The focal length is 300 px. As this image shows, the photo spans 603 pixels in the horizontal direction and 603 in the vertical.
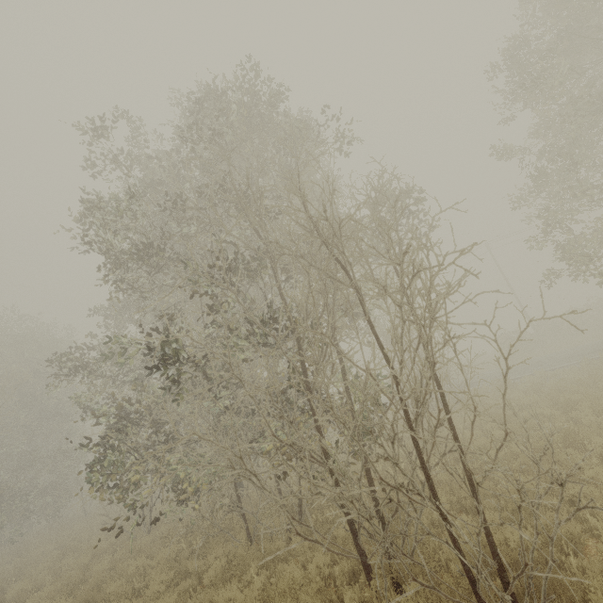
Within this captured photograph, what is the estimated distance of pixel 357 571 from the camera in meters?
5.88

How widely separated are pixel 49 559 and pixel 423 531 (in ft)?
54.9

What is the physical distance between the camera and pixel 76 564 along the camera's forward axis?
11211mm

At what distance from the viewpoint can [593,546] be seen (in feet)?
15.9

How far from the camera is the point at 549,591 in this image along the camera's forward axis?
4004 millimetres

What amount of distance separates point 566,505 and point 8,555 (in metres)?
26.2

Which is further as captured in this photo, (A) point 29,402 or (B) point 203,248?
(A) point 29,402

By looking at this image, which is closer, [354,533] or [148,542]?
[354,533]

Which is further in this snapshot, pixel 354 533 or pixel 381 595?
pixel 354 533

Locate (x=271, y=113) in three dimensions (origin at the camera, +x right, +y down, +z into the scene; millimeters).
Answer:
(-1012, -6410, 10281)

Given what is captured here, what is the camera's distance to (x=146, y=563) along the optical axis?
9.34m

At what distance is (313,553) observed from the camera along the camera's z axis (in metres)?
6.88

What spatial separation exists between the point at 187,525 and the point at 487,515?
32.9 feet

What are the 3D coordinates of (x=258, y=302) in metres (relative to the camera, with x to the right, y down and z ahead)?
(-1.57, 0.05, 11.06)

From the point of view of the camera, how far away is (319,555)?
20.7 feet

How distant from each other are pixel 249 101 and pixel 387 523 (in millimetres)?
12957

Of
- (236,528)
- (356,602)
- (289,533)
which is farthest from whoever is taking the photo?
(236,528)

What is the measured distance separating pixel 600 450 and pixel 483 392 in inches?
435

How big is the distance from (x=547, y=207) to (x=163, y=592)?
18532 mm

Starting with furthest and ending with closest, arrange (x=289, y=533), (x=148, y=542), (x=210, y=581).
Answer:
1. (x=148, y=542)
2. (x=289, y=533)
3. (x=210, y=581)

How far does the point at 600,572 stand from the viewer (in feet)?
13.0

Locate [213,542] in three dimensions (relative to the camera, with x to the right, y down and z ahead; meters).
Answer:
(-2.46, 6.72, 8.42)

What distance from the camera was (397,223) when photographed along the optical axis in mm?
6707
